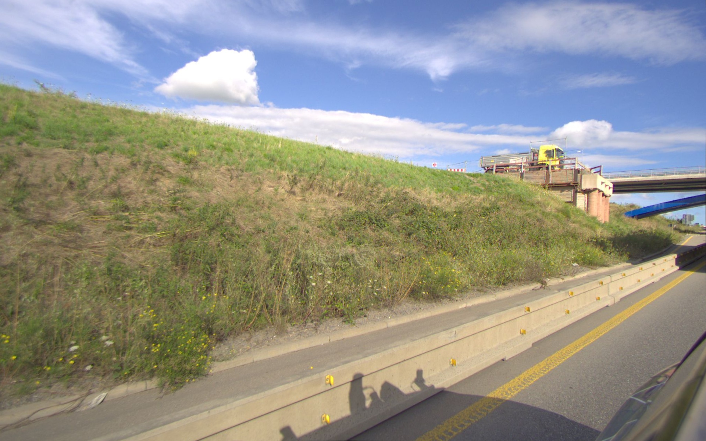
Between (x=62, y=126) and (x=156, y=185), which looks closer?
(x=156, y=185)

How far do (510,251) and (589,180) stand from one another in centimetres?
3049

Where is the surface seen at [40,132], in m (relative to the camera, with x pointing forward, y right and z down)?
(10.91, -9.21, -2.43)

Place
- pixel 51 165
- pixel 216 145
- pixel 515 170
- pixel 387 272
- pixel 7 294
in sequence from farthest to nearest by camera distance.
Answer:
pixel 515 170
pixel 216 145
pixel 51 165
pixel 387 272
pixel 7 294

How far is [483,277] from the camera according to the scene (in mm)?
7895

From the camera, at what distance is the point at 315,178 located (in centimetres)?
1481

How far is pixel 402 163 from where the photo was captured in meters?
26.7

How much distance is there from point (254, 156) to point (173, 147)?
3.38 m

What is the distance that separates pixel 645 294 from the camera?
24.3 ft

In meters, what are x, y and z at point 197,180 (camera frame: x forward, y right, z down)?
(11.87, -4.91, -1.12)

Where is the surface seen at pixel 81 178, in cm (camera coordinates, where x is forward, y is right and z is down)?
(902, -660, -91)

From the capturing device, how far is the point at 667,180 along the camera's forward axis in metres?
52.0

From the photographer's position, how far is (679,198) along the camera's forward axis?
51.1 metres

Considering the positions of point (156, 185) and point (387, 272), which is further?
point (156, 185)

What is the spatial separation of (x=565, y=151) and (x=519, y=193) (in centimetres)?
1271

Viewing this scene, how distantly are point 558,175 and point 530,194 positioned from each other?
8445 millimetres

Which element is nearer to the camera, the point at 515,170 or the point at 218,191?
the point at 218,191

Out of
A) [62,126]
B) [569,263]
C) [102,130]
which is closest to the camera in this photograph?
[569,263]

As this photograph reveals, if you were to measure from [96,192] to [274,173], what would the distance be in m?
6.78

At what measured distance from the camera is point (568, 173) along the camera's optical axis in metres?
34.6

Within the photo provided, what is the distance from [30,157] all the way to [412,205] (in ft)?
40.6

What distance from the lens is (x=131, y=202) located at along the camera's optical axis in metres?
9.29

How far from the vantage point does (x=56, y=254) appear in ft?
21.8
